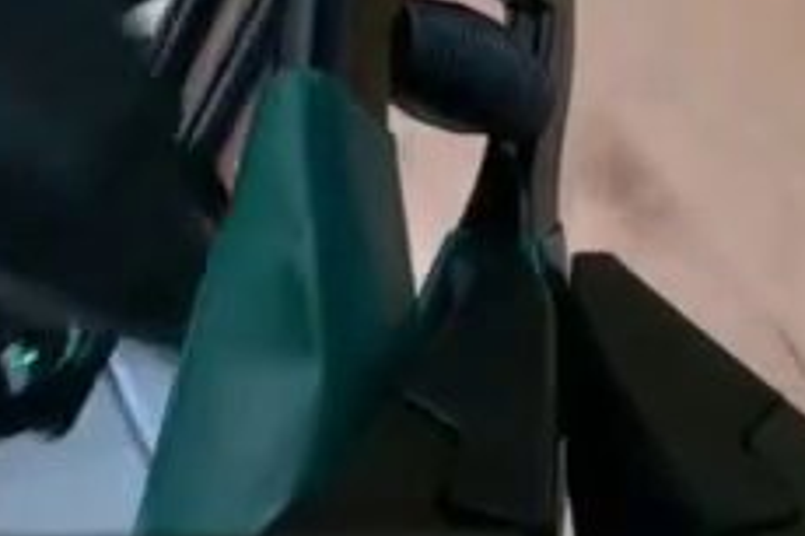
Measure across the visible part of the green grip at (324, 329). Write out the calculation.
Physical size ≈ 1.6 cm
Endpoints: (196, 295), (406, 352)
Apparent size = √((406 − 196)² + (352 − 295)²) = 218 px
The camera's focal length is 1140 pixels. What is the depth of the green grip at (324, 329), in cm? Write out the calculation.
Depth = focal length × physical size / apparent size = 1140 × 1.6 / 218 = 8.4 cm
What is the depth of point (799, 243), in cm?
39.2
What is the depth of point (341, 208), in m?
0.080
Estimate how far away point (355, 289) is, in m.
0.079
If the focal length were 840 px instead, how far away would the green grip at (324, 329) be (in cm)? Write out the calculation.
Depth = focal length × physical size / apparent size = 840 × 1.6 / 218 = 6.2 cm
